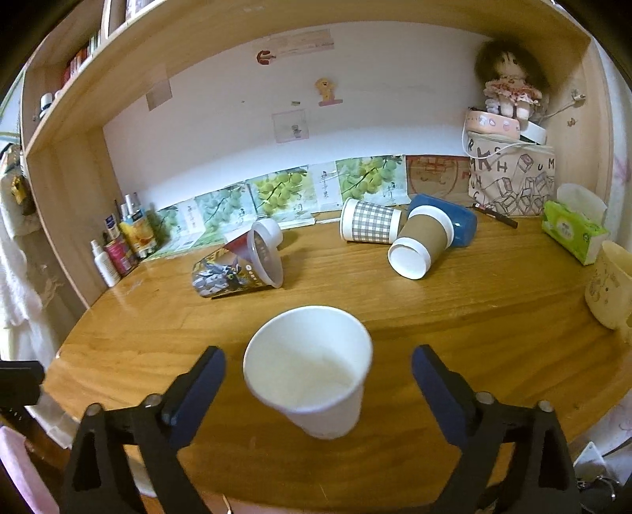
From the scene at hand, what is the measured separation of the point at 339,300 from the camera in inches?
11.30

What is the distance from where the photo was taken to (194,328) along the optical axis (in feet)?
0.95

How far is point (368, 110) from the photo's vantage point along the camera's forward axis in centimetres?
41.7

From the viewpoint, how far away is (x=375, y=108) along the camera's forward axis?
0.41 m

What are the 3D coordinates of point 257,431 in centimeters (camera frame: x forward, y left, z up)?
(17.0, 5.2, -12.7)

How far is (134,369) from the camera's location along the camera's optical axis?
0.24 metres

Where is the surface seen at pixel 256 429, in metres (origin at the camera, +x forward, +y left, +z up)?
(0.171, 0.053, -0.127)

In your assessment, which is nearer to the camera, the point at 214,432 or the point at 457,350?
the point at 214,432

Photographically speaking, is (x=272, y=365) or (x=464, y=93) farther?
(x=464, y=93)

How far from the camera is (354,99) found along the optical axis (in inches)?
15.92

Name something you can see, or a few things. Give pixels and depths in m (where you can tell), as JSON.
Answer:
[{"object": "tissue pack", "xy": [573, 229]}, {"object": "checked cup", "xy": [369, 225], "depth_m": 0.339}, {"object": "brown-sleeved cup", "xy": [418, 244], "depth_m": 0.261}, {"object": "printed plastic cup", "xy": [237, 268], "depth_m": 0.284}, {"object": "blue cup", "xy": [454, 221], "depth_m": 0.303}, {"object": "wooden desk", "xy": [473, 316], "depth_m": 0.222}]

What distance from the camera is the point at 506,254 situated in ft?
0.96

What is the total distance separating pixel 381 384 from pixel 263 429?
0.11 meters

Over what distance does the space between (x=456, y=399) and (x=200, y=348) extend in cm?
27.2

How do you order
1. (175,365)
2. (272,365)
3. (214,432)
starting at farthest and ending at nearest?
1. (175,365)
2. (214,432)
3. (272,365)

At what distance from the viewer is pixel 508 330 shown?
0.19 meters

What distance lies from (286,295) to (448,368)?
8.31 inches

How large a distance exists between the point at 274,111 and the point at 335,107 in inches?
5.15
